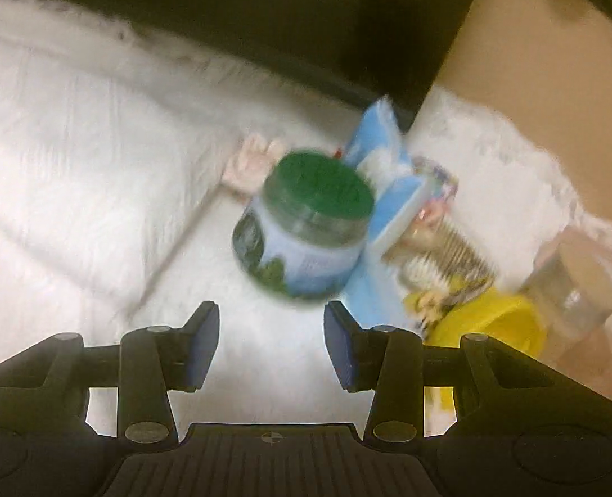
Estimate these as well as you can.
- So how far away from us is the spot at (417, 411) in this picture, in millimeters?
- 72 millimeters
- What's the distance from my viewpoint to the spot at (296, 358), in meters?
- 0.256 meters
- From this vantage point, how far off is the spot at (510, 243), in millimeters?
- 451 millimeters
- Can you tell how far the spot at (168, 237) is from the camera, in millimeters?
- 262 millimeters
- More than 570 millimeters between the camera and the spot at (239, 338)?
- no
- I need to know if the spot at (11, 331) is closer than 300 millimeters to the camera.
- yes
